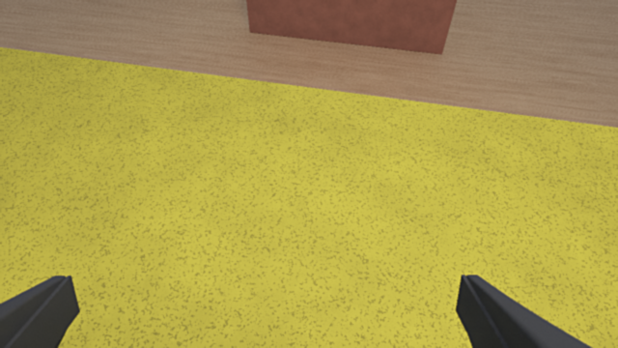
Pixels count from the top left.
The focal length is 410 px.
Quick one: lateral offset from the jaws to the spot at pixel x=403, y=118?
(1) right: 13cm
(2) left: 13cm
Answer: 1
How much lateral travel brings the tool tip in line with the spot at pixel x=247, y=342?
(1) left: 3cm
(2) right: 3cm
Answer: 1
How far forward of the tool tip is the spot at pixel x=403, y=118, along the tool axis?
(1) 122cm
(2) 38cm
(3) 68cm
(4) 219cm
Answer: 2
Should you shift left or right to be lined up with the spot at pixel x=154, y=132?
(1) left
(2) right
Answer: 1
Robot, how far up or down in your own frame do you need to shift to line up with the spot at pixel x=247, y=342?
(1) up: 16cm
(2) down: 16cm
Answer: 2
Would a 20cm advance of the TCP along its approach vector fall short of the spot at pixel x=154, y=132?
(1) No
(2) Yes
Answer: 2
Determine the axial distance between the fingertips and the spot at pixel x=247, y=342.
(1) 15cm
(2) 4cm
(3) 29cm
(4) 7cm
Answer: 1
